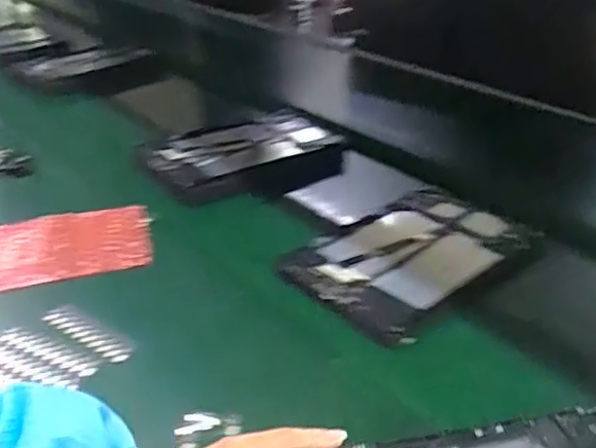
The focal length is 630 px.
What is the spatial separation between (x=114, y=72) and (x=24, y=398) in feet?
3.265

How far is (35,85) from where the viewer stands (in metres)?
1.154

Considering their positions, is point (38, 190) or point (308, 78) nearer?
point (38, 190)

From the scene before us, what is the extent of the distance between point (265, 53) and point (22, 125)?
1.882 ft

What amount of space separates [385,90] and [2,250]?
834mm

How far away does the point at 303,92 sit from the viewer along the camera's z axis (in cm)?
130.6

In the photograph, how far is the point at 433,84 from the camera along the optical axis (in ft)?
4.126

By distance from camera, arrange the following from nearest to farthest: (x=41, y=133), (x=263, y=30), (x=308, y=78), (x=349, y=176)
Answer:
(x=349, y=176) < (x=41, y=133) < (x=308, y=78) < (x=263, y=30)

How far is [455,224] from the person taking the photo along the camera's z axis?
2.198ft

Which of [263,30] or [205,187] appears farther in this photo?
[263,30]

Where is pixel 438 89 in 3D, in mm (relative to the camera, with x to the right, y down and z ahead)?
(280, -268, 1254)

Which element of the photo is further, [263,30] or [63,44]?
[263,30]

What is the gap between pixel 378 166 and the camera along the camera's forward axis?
0.850m

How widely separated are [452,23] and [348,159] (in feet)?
2.333

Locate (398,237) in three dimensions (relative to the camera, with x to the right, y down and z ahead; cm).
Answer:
(10.2, 1.4, 64.2)

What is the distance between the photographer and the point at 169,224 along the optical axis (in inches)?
26.91

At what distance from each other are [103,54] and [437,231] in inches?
37.50

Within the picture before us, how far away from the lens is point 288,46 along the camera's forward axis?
143.5cm

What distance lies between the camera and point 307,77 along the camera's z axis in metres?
1.327

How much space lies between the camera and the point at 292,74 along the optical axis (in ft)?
4.338

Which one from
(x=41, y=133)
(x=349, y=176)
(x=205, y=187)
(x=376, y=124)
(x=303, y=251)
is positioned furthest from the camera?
(x=376, y=124)

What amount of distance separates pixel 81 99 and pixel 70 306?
0.696 metres

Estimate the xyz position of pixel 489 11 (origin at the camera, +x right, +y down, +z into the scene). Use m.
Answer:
(0.415, -0.459, 1.360)
